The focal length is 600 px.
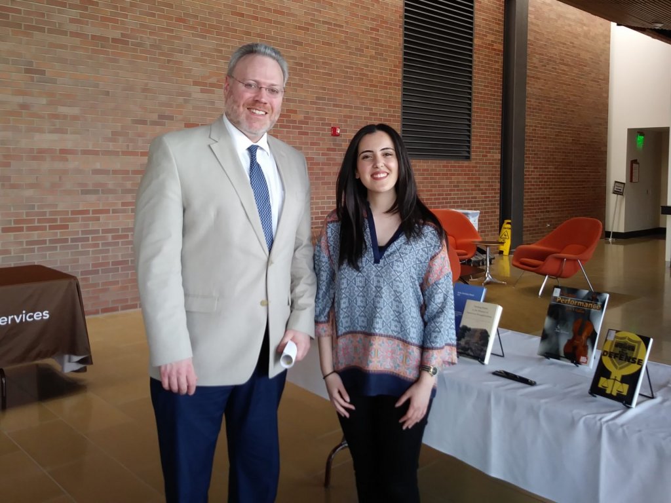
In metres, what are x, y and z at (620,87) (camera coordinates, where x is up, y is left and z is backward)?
(3.58, -6.23, -13.05)

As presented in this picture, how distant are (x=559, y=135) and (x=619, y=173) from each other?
238 cm

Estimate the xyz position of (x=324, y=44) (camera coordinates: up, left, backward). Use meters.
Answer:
(2.68, 0.15, -7.74)

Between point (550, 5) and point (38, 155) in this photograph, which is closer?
point (38, 155)

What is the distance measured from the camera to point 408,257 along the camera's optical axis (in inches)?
67.3

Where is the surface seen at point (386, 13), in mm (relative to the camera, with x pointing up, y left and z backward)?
(3403, -725, -8539)

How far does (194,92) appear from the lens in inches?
255

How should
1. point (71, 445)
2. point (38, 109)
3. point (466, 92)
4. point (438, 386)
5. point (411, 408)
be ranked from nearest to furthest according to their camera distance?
point (411, 408), point (438, 386), point (71, 445), point (38, 109), point (466, 92)

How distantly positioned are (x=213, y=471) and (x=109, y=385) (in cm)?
154

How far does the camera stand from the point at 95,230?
5.91 meters

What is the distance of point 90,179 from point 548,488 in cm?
525

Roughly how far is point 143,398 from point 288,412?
3.23 ft

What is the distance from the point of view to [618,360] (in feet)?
6.02

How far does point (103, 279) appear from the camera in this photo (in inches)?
236

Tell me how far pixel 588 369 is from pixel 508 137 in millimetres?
9255

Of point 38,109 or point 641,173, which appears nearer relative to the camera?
point 38,109

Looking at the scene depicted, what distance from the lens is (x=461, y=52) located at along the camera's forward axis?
9.84 meters

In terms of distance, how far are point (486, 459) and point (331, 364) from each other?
1.94 ft

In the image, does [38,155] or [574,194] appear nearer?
[38,155]

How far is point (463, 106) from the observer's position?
10047 millimetres

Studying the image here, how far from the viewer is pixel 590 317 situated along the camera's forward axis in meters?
2.10

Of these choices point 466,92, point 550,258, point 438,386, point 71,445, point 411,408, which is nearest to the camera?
point 411,408

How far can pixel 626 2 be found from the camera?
281 inches
